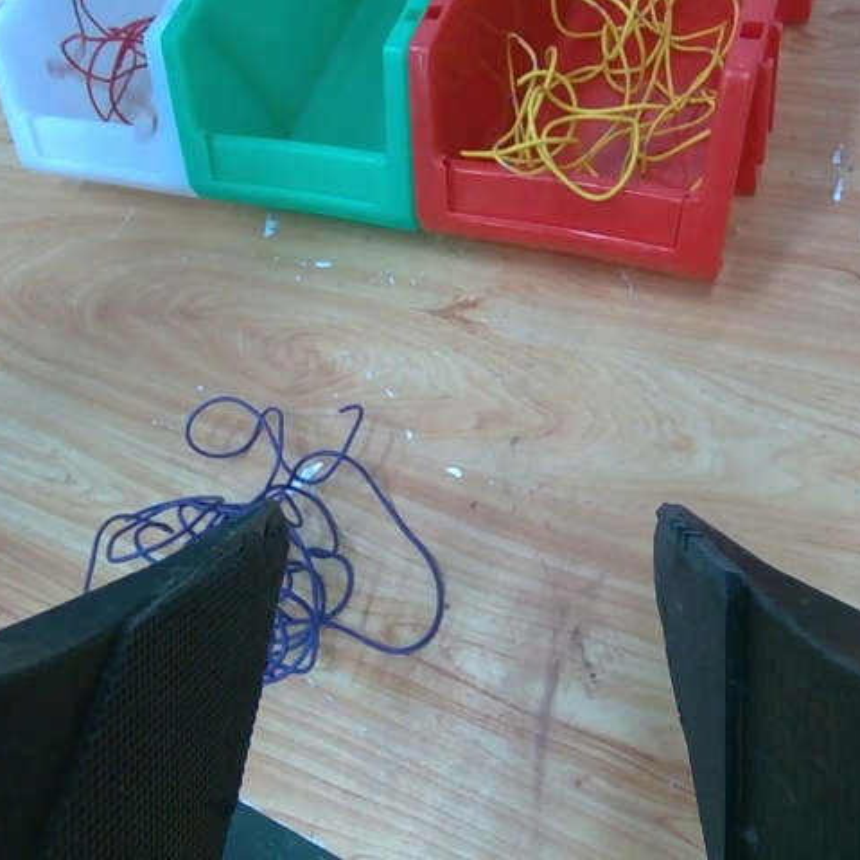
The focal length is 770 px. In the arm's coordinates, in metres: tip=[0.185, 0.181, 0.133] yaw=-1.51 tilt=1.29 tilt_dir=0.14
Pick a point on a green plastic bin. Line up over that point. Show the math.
Green plastic bin: at (284, 65)
Spot straight below the gripper: (591, 626)
Offset right in the image ~ -0.131 m
Offset up in the image ~ 0.266 m
Image right, in the arm's axes = (cos(yaw), sin(yaw)) = (cos(-1.51), sin(-1.51)) = (0.061, -0.998)
Image up, in the arm's axes = (-sin(yaw), cos(yaw)) = (0.998, 0.061)
Move = offset right * image right + offset up * image up = -0.131 * (0.061, -0.998) + 0.266 * (0.998, 0.061) = (0.257, 0.147) m
Goal = tip + move = (0.185, 0.181) + (0.257, 0.147) = (0.442, 0.328) m
Distance to move = sqrt(0.257**2 + 0.147**2) = 0.296 m
Lined up before moving (within 0.02 m)? 0.296 >= 0.02, so no
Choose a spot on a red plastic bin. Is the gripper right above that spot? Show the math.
Red plastic bin: at (654, 230)
Spot straight below the gripper: (591, 626)
Offset right in the image ~ 0.036 m
Offset up in the image ~ 0.126 m
Image right, in the arm's axes = (cos(yaw), sin(yaw)) = (cos(-1.51), sin(-1.51)) = (0.061, -0.998)
Image up, in the arm's axes = (-sin(yaw), cos(yaw)) = (0.998, 0.061)
Move = offset right * image right + offset up * image up = 0.036 * (0.061, -0.998) + 0.126 * (0.998, 0.061) = (0.128, -0.028) m
Goal = tip + move = (0.185, 0.181) + (0.128, -0.028) = (0.313, 0.153) m
Distance to move = sqrt(0.128**2 + (-0.028)**2) = 0.131 m
Lined up (within 0.02 m)? 0.131 >= 0.02, so no
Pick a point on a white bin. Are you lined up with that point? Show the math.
White bin: at (69, 142)
Spot straight below the gripper: (591, 626)
Offset right in the image ~ -0.243 m
Offset up in the image ~ 0.239 m
Image right, in the arm's axes = (cos(yaw), sin(yaw)) = (cos(-1.51), sin(-1.51)) = (0.061, -0.998)
Image up, in the arm's axes = (-sin(yaw), cos(yaw)) = (0.998, 0.061)
Move = offset right * image right + offset up * image up = -0.243 * (0.061, -0.998) + 0.239 * (0.998, 0.061) = (0.224, 0.257) m
Goal = tip + move = (0.185, 0.181) + (0.224, 0.257) = (0.409, 0.438) m
Distance to move = sqrt(0.224**2 + 0.257**2) = 0.341 m
Lined up (within 0.02 m)? 0.341 >= 0.02, so no
